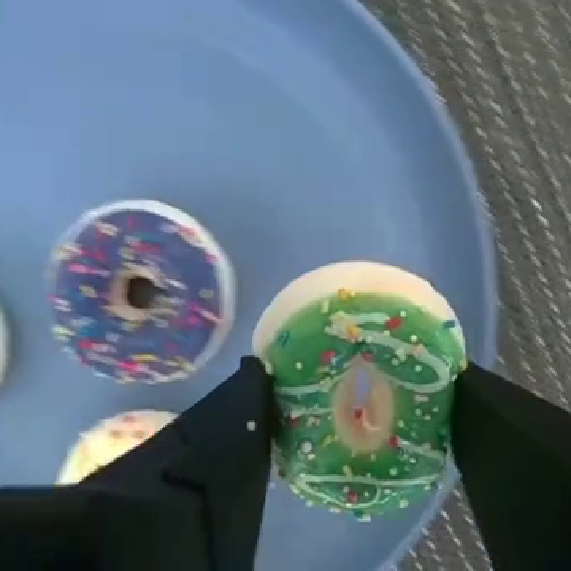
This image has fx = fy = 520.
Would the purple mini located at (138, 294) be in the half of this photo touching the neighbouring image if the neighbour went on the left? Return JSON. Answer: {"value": "yes"}
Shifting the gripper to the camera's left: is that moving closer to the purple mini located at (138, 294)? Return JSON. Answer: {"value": "yes"}
